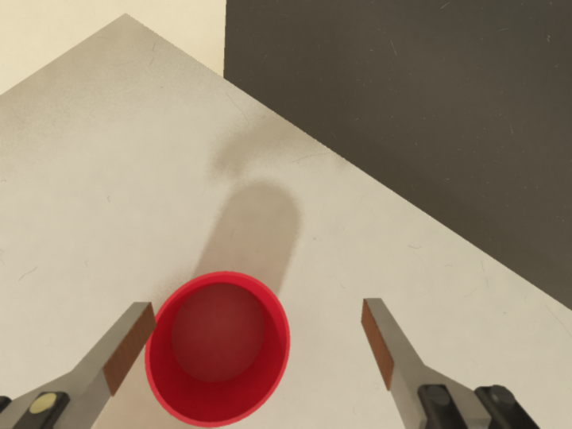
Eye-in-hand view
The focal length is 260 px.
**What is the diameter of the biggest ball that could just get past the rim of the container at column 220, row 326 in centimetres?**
6.0 centimetres

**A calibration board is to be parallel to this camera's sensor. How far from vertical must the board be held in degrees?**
67 degrees

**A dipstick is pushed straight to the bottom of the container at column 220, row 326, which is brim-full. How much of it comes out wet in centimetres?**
6.0 centimetres

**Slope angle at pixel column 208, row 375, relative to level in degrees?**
0 degrees

